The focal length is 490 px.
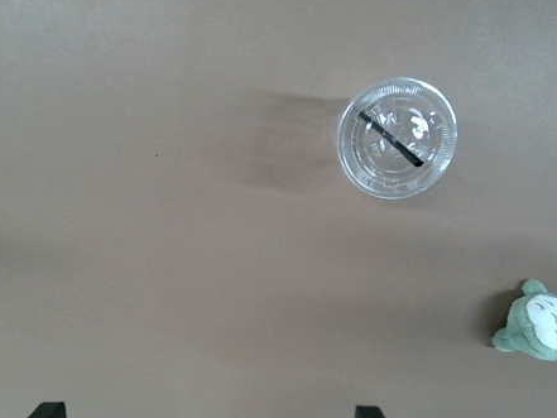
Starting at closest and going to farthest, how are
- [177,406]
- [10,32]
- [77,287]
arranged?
[10,32], [77,287], [177,406]

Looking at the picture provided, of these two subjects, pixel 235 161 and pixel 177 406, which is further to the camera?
pixel 177 406

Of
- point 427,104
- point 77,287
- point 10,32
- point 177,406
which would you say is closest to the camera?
point 427,104

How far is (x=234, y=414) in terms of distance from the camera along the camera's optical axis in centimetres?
61.9

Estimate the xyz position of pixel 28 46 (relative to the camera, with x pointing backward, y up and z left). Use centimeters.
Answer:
(-50.4, 17.1, 26.2)

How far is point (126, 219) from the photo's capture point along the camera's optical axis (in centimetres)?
55.2

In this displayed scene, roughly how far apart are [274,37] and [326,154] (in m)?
0.135

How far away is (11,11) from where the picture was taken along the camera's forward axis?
1.627 ft

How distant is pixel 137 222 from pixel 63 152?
111mm

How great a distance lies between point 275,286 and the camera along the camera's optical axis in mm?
581

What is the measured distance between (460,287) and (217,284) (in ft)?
0.954

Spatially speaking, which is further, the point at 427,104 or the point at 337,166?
the point at 337,166

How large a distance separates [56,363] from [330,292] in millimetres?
355

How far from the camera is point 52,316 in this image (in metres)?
0.574

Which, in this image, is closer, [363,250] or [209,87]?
[209,87]

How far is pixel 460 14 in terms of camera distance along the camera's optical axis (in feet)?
1.723

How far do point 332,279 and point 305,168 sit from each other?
0.451 feet

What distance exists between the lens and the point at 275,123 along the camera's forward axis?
538mm

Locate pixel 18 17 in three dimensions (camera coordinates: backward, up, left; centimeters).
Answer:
(-49.7, 19.8, 26.8)

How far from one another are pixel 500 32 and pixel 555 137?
0.131 m

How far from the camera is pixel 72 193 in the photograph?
0.541 metres

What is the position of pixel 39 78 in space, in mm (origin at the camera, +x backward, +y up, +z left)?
(-512, 138, 254)

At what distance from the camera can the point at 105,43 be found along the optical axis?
50.8 centimetres
